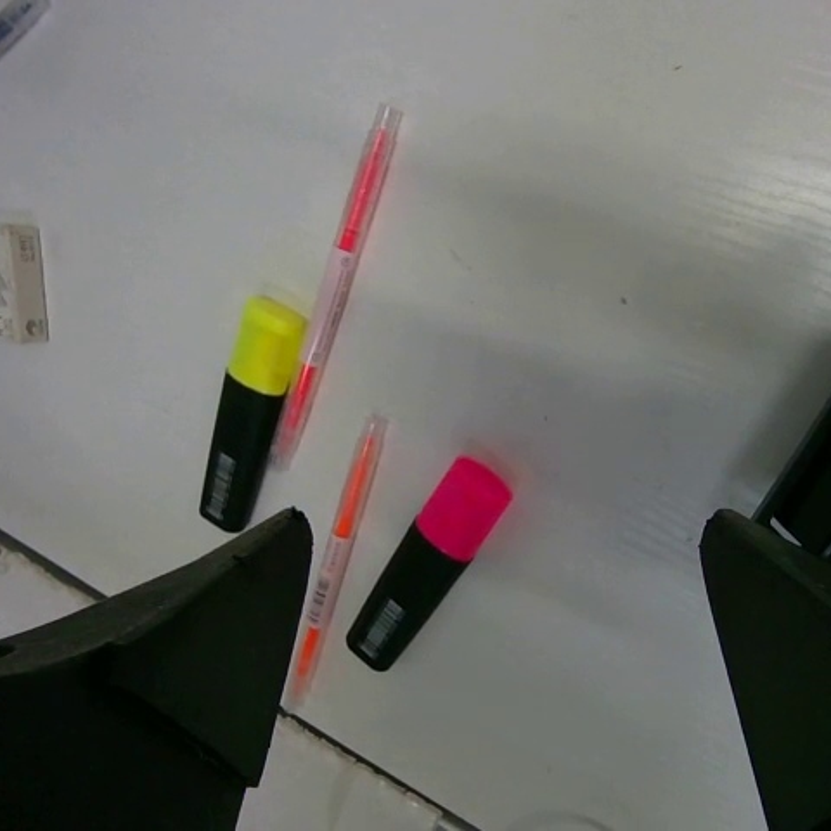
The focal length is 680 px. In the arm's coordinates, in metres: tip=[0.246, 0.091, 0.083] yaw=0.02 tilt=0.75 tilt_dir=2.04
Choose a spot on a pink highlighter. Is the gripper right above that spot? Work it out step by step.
Pink highlighter: pixel (468, 501)
Going straight down, the gripper lands at: (613, 433)
Error right in the picture ≈ -0.051 m
Error up in the picture ≈ -0.026 m
Picture right, in the arm's axes = (cos(yaw), sin(yaw)) = (cos(0.02), sin(0.02)) = (1.000, 0.020)
Picture up, in the arm's axes = (-sin(yaw), cos(yaw)) = (-0.020, 1.000)
Move = error right · picture right + error up · picture up = -0.051 · (1.000, 0.020) + (-0.026) · (-0.020, 1.000) = (-0.050, -0.027) m
New position = tip + move = (0.246, 0.091) + (-0.050, -0.027) = (0.196, 0.064) m
Distance to move = √((-0.050)² + (-0.027)²) = 0.057 m
Lined up (within 0.02 m)? 0.057 ≥ 0.02, so no
